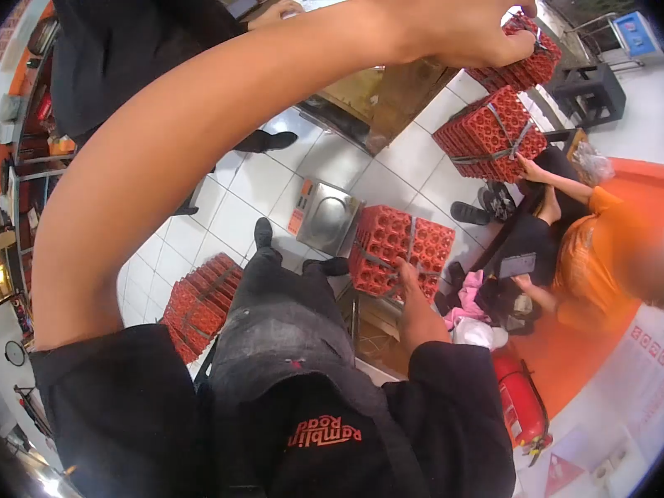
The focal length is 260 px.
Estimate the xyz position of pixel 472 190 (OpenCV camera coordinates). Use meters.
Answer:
(0.785, -0.322, 1.244)

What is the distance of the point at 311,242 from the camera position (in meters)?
1.338

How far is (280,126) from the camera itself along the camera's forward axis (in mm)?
1234

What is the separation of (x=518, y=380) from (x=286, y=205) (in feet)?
4.698

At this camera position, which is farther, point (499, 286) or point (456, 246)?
point (456, 246)

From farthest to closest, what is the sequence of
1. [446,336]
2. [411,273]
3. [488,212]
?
[488,212]
[411,273]
[446,336]

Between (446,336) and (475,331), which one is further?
(475,331)

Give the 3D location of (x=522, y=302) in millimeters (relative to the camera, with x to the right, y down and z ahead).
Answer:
(780, 225, 820)

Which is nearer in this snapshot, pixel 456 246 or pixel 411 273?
pixel 411 273

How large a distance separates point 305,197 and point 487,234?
1.042 meters

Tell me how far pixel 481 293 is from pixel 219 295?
120.2 centimetres

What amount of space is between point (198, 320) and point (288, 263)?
1.852ft

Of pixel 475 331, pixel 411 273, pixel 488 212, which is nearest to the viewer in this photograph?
pixel 411 273

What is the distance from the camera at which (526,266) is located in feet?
2.343

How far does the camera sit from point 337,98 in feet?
1.646

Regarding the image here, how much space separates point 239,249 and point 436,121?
1.339m

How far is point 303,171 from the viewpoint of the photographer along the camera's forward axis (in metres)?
1.318

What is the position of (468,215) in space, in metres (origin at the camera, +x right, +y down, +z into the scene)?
(0.758, -0.183, 1.266)

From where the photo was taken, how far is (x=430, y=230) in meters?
0.806

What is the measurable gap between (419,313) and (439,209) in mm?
964

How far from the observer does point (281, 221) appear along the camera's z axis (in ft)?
4.509

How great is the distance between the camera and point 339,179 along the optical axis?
130.2cm

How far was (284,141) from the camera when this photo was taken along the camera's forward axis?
1.263m
